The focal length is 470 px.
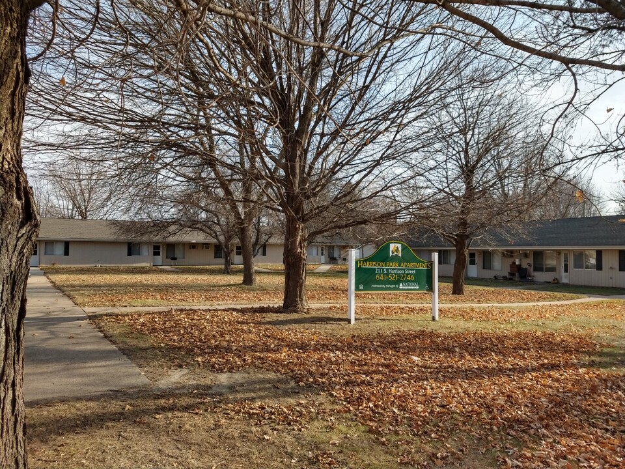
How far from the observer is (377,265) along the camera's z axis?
12859 mm

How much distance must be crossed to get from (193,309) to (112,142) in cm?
622

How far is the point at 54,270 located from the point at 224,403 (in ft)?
115

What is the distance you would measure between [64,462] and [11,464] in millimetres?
1001

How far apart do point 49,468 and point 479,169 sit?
14151 millimetres

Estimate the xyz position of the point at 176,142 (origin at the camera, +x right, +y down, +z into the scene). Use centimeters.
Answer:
(-276, -185, 956)

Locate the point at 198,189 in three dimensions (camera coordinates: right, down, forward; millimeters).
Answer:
(-3107, -1213, 12844)

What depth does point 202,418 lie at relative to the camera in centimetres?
524

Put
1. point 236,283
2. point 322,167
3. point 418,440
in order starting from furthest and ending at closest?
1. point 236,283
2. point 322,167
3. point 418,440

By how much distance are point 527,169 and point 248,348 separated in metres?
5.57

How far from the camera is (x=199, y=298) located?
59.1 ft

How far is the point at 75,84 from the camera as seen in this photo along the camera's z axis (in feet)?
21.7

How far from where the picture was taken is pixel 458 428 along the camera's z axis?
5.12 metres

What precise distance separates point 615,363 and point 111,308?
12869 millimetres

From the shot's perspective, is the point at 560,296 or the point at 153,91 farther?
the point at 560,296

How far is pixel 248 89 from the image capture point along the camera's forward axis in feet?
18.8

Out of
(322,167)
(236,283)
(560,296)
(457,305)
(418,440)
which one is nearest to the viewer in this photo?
(418,440)

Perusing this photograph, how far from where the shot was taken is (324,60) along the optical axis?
998 cm

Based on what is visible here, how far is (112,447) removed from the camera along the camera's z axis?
175 inches

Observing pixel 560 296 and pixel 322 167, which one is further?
pixel 560 296

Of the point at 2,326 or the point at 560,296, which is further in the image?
the point at 560,296

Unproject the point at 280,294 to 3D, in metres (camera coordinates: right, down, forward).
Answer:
(-1.39, 2.57, 20.41)

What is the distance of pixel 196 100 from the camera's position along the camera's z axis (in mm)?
8969
